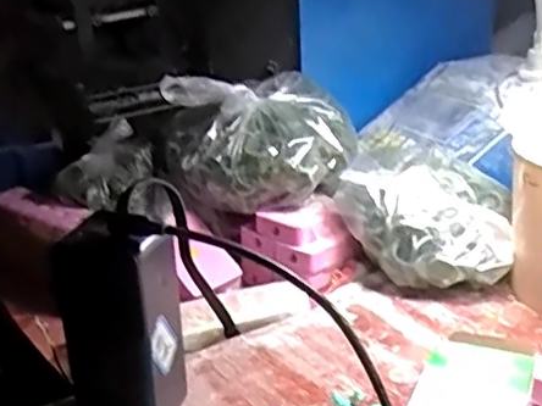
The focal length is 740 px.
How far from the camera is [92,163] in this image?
68.0 centimetres

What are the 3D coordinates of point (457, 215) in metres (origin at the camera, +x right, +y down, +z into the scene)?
(0.141, 0.009, 0.568)

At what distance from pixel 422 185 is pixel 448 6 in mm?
254

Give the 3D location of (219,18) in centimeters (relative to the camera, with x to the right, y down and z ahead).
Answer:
(-6.0, -21.1, 86.0)

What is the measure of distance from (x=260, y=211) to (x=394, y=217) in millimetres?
116

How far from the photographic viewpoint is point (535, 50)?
0.690 metres

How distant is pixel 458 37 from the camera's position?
771mm

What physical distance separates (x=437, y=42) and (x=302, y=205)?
260 millimetres

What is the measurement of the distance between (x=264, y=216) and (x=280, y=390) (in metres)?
0.179

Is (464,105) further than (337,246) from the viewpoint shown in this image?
Yes

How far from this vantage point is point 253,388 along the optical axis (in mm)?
480

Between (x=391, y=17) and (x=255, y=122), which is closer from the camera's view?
(x=255, y=122)

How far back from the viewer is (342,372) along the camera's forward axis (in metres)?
0.492

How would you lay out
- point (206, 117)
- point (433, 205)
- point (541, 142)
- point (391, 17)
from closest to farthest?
point (541, 142) → point (433, 205) → point (206, 117) → point (391, 17)

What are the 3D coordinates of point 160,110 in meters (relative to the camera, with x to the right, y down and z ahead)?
(-0.121, -0.101, 0.812)

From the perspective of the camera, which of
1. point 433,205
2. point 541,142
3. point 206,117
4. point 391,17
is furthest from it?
point 391,17

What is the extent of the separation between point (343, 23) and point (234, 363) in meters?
0.342

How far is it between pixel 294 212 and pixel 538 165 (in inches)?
7.84

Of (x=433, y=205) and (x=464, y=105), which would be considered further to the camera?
(x=464, y=105)

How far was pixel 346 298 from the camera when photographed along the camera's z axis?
0.581 meters

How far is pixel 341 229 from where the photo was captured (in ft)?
2.006

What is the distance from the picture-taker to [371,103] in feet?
2.490

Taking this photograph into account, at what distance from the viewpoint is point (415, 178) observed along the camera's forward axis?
0.580 m
